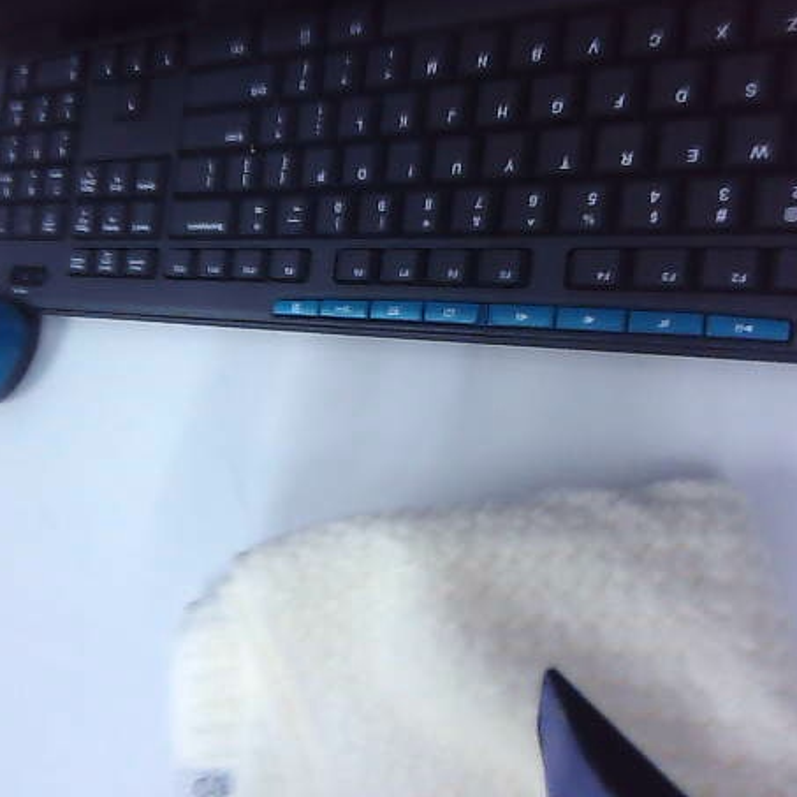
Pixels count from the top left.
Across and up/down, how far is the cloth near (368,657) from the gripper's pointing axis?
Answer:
1.0 inches right; 3.9 inches down
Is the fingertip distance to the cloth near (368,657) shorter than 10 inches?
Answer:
Yep
